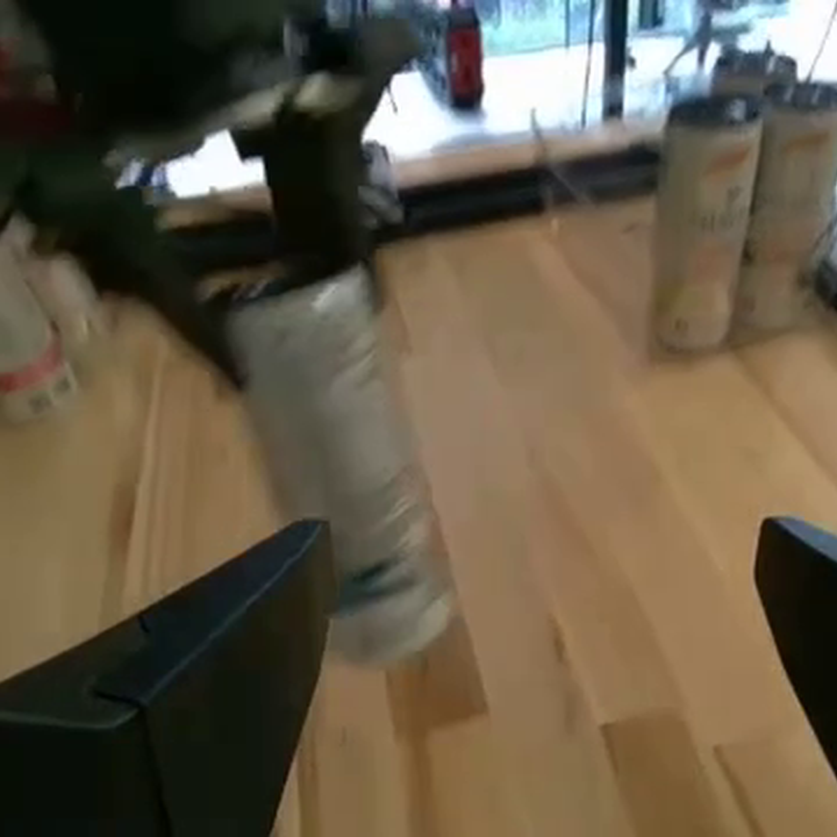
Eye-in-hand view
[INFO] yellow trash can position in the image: not found
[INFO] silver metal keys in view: no
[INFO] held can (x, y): x=345, y=475
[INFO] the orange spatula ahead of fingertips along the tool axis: no orange spatula visible
